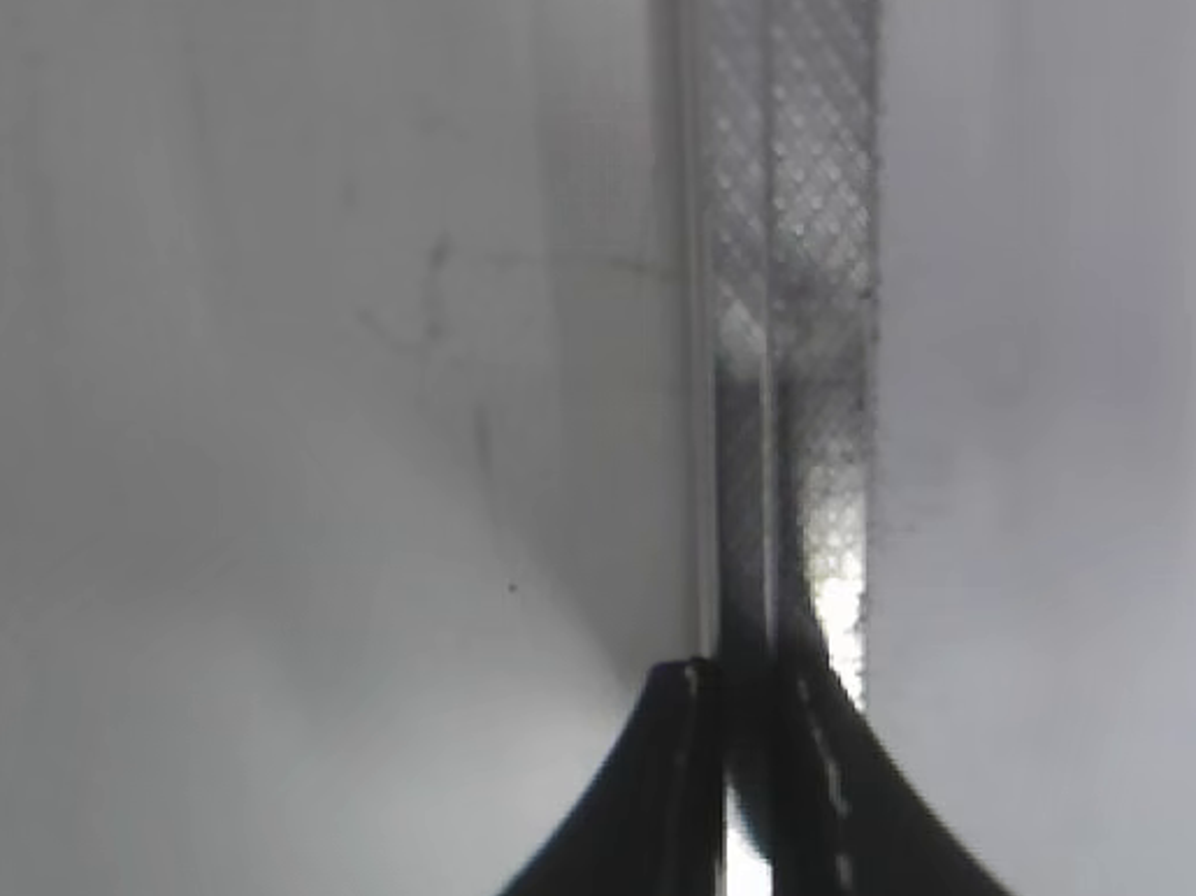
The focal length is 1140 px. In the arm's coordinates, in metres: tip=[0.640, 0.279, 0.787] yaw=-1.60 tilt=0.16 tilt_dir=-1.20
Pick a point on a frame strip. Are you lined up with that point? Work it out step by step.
Frame strip: at (786, 277)
Spot straight below the gripper: (719, 725)
Error right in the image ≈ 0.006 m
Error up in the image ≈ 0.049 m
Image right, in the arm's axes = (cos(yaw), sin(yaw)) = (cos(-1.60), sin(-1.60)) = (-0.029, -1.000)
Image up, in the arm's axes = (-sin(yaw), cos(yaw)) = (1.000, -0.029)
Move = error right × image right + error up × image up = 0.006 × (-0.029, -1.000) + 0.049 × (1.000, -0.029) = (0.049, -0.007) m
Goal = tip + move = (0.640, 0.279) + (0.049, -0.007) = (0.689, 0.272) m
Length of the move = √(0.049² + (-0.007)²) = 0.049 m
Lined up (within 0.02 m)? 0.049 ≥ 0.02, so no
